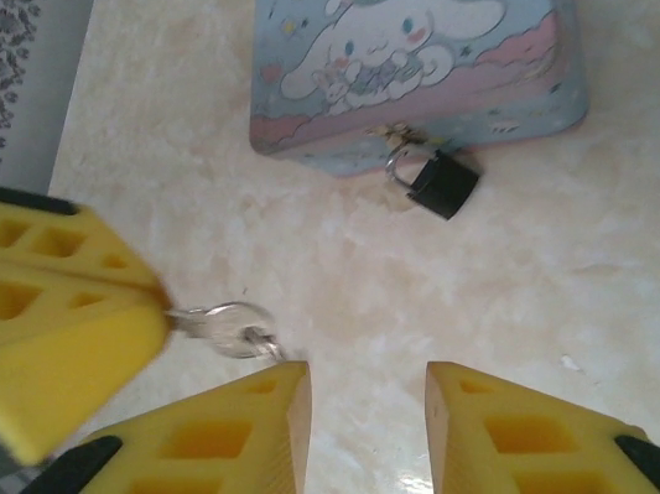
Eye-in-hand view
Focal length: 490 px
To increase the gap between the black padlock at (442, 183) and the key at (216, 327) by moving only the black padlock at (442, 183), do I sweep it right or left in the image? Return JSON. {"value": "right"}
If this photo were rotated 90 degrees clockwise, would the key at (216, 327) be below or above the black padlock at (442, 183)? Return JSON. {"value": "above"}
